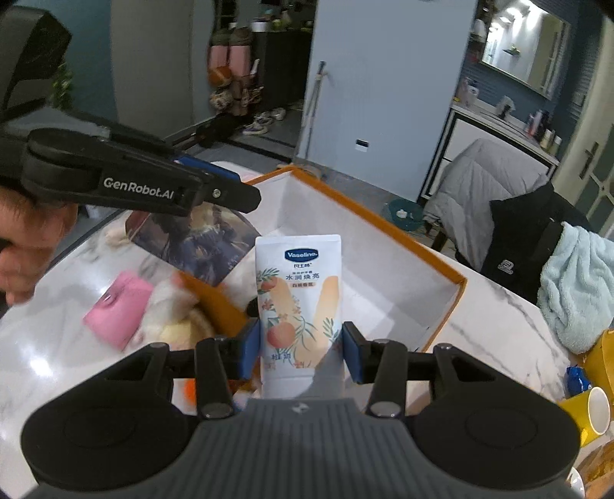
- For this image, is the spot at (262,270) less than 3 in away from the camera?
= No.
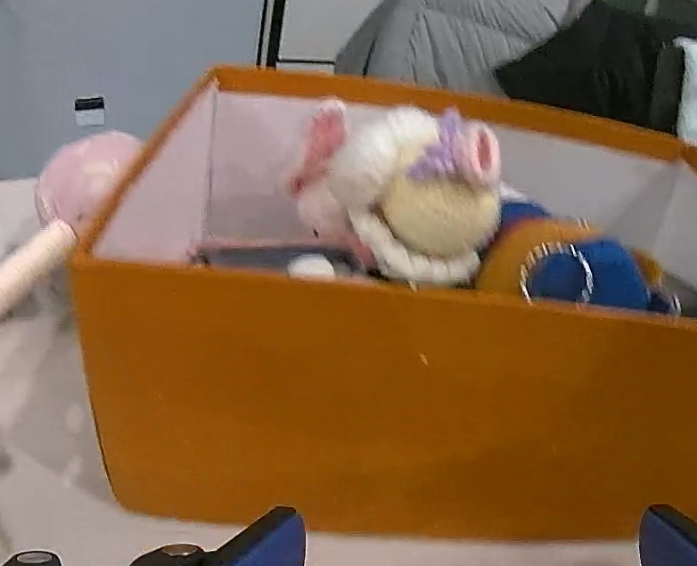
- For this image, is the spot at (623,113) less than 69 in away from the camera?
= Yes.
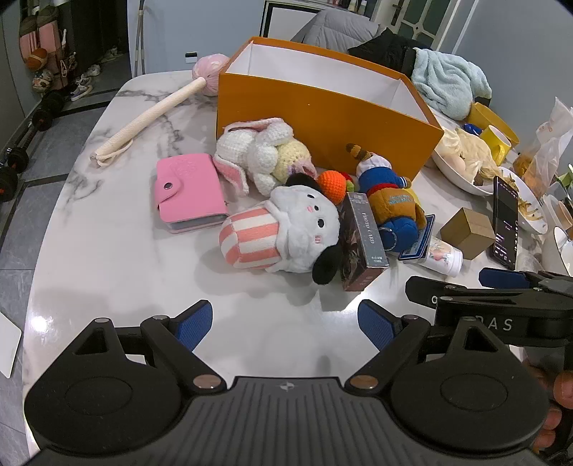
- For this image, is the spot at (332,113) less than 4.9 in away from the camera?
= No.
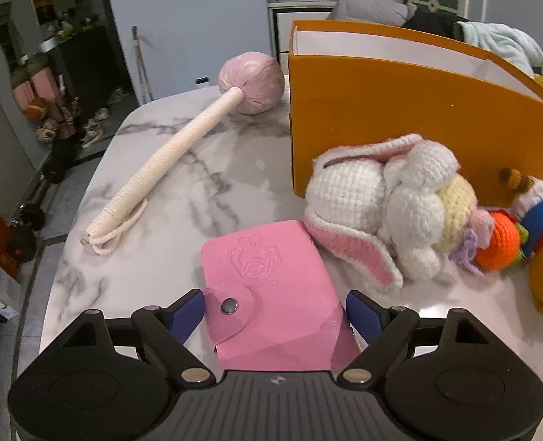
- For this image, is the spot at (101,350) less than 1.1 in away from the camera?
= No.
